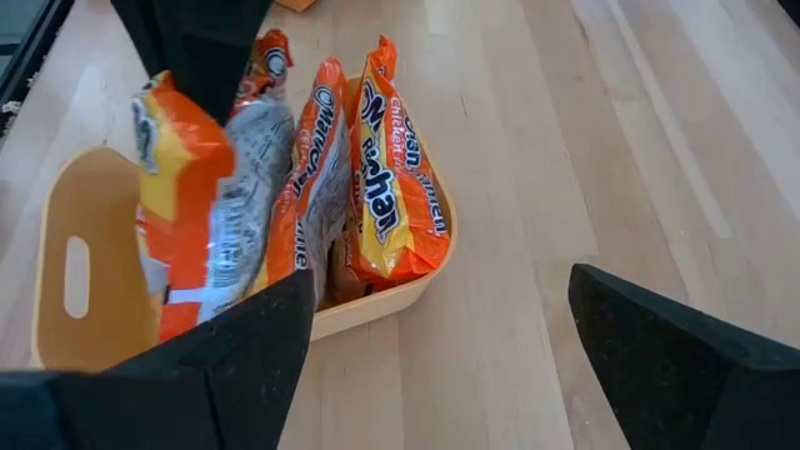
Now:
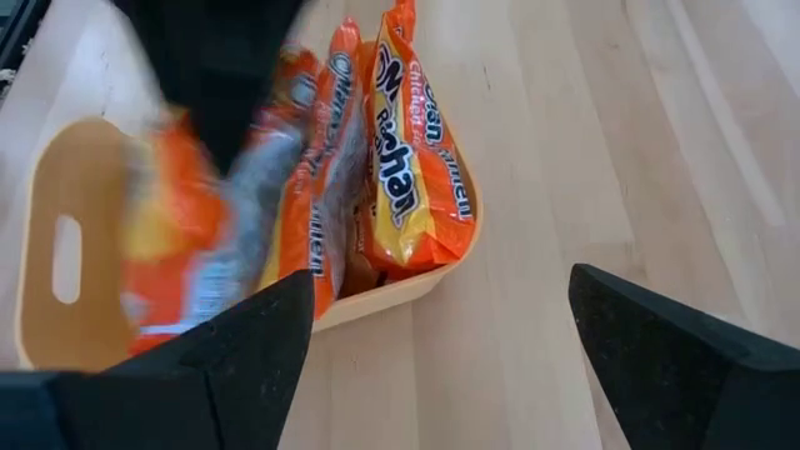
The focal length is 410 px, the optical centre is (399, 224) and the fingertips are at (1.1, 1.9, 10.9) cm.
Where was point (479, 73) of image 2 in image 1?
[455, 103]
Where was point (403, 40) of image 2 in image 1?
[385, 79]
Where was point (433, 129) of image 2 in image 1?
[412, 156]
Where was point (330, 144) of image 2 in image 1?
[313, 168]
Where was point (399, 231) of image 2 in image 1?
[382, 246]
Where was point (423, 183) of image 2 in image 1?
[403, 203]
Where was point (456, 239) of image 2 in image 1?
[433, 252]
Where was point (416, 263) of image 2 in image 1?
[398, 274]
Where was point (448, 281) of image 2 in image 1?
[429, 292]
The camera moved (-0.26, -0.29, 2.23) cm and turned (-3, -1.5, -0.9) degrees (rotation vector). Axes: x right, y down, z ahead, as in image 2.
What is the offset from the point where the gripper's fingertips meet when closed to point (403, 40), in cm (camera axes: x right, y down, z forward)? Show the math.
Match in image 1: (385, 79)
Lens distortion: small
Corrected for the turn = (385, 79) rotated by (3, 1.5, 0.9) degrees = (398, 54)
Parallax in y = 54 − 40 = 14 px
Pixels from centre = 54 − 224 = -170 px
Depth = (focal length × move down − pixels from centre × move ahead) ÷ parallax = (410 × (-0.29) − (-170) × 2.23) ÷ 14 = (-118.9 − (-379.1)) ÷ 14 = 260.2 ÷ 14 = 18.6 cm
Right of the camera = (x − centre x) × depth ÷ focal length = (403 − 399) × 18.6 ÷ 410 = 0.2 cm
Down from the camera = (y − centre y) × depth ÷ focal length = (40 − 224) × 18.6 ÷ 410 = -8.3 cm
Offset = (right, down, depth) − fingertips = (0.2, -8.3, 18.6) − (1.1, 1.9, 10.9) = (-0.9, -10.2, 7.7) cm
Would the fingertips close on that exact spot? no
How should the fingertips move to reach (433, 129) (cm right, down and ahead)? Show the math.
Match in image 1: (412, 156)
Lens distortion: small, but the parallax is too slight for a reliable depth
Depth ≈ 17.7 cm
Right of the camera = (x − centre x) × depth ÷ focal length = (433 − 399) × 17.7 ÷ 410 = 1.5 cm
Down from the camera = (y − centre y) × depth ÷ focal length = (129 − 224) × 17.7 ÷ 410 = -4.1 cm
Offset = (right, down, depth) − fingertips = (1.5, -4.1, 17.7) − (1.1, 1.9, 10.9) = (0.4, -6.0, 6.8) cm
Would the fingertips close on that exact spot? no
